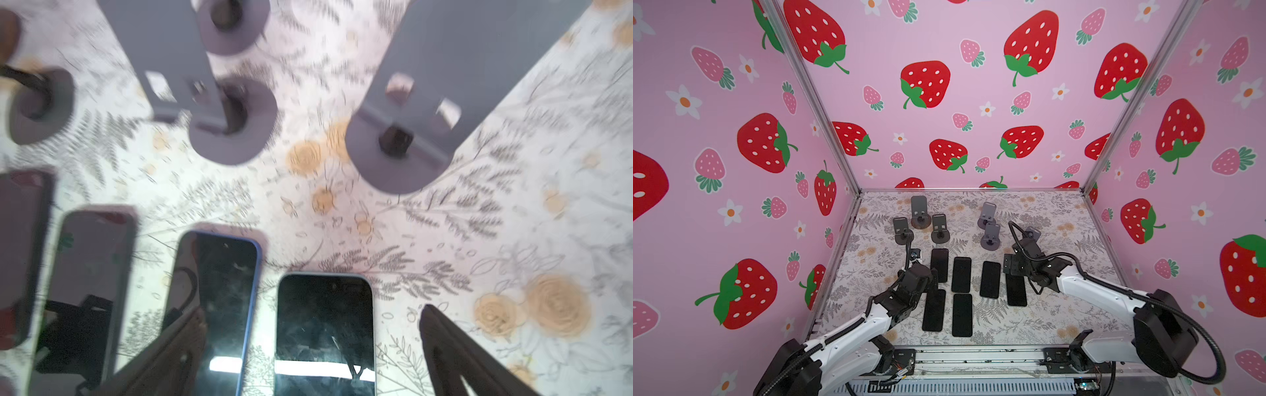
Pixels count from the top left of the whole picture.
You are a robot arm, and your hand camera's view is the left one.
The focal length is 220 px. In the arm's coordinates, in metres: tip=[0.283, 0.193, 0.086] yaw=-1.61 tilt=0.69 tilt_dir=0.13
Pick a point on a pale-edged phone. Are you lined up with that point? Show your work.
Pale-edged phone: pixel (323, 326)
Going straight down, the gripper lands at: (323, 285)
Offset right in the picture: about -0.001 m
Offset up in the picture: about -0.028 m
Picture right, in the arm's axes = (cos(yaw), sin(yaw)) = (cos(-1.61), sin(-1.61)) = (-0.039, -0.999)
Picture up, in the arm's axes = (-sin(yaw), cos(yaw)) = (0.999, -0.039)
Move = offset right * picture right + offset up * picture up = -0.001 * (-0.039, -0.999) + (-0.028) * (0.999, -0.039) = (-0.028, 0.002) m
New position = tip + move = (0.283, 0.193) + (-0.028, 0.002) = (0.255, 0.195) m
Distance to move = sqrt((-0.028)^2 + 0.002^2) = 0.028 m
Lined up (within 0.02 m)? 0.028 >= 0.02, so no
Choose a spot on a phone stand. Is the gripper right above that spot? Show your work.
Phone stand: pixel (428, 102)
Going straight down, the gripper lands at: (323, 285)
Offset right in the picture: about 0.061 m
Offset up in the picture: about 0.097 m
Picture right, in the arm's axes = (cos(yaw), sin(yaw)) = (cos(-1.61), sin(-1.61)) = (-0.039, -0.999)
Picture up, in the arm's axes = (-sin(yaw), cos(yaw)) = (0.999, -0.039)
Move = offset right * picture right + offset up * picture up = 0.061 * (-0.039, -0.999) + 0.097 * (0.999, -0.039) = (0.095, -0.065) m
New position = tip + move = (0.283, 0.193) + (0.095, -0.065) = (0.378, 0.128) m
Distance to move = sqrt(0.095^2 + (-0.065)^2) = 0.115 m
Lined up (within 0.02 m)? 0.115 >= 0.02, so no
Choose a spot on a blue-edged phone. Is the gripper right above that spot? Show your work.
Blue-edged phone: pixel (219, 291)
Going straight down, the gripper lands at: (323, 285)
Offset right in the picture: about -0.082 m
Offset up in the picture: about -0.005 m
Picture right, in the arm's axes = (cos(yaw), sin(yaw)) = (cos(-1.61), sin(-1.61)) = (-0.039, -0.999)
Picture up, in the arm's axes = (-sin(yaw), cos(yaw)) = (0.999, -0.039)
Move = offset right * picture right + offset up * picture up = -0.082 * (-0.039, -0.999) + (-0.005) * (0.999, -0.039) = (-0.002, 0.082) m
New position = tip + move = (0.283, 0.193) + (-0.002, 0.082) = (0.281, 0.275) m
Distance to move = sqrt((-0.002)^2 + 0.082^2) = 0.082 m
Lined up (within 0.02 m)? 0.082 >= 0.02, so no
